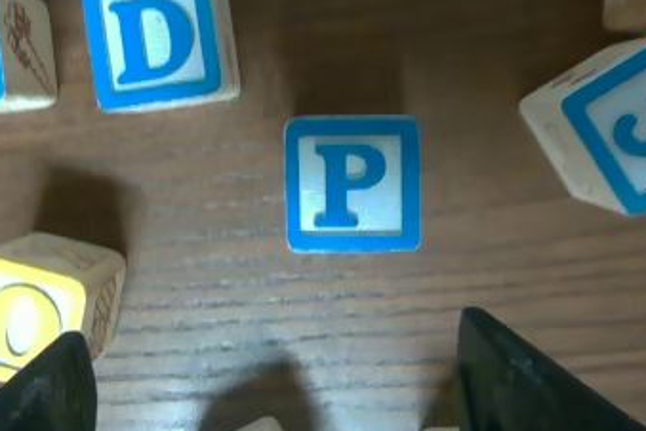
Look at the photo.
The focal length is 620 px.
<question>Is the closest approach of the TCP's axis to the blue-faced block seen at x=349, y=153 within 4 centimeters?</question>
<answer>yes</answer>
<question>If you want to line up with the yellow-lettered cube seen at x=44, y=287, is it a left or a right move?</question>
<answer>For the yellow-lettered cube seen at x=44, y=287, it's left.</answer>
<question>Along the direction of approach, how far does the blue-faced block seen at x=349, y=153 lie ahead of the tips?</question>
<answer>Approx. 5.3 centimeters.</answer>
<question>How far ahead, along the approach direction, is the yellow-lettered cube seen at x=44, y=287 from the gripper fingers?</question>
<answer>About 4.8 centimeters, forward only.</answer>
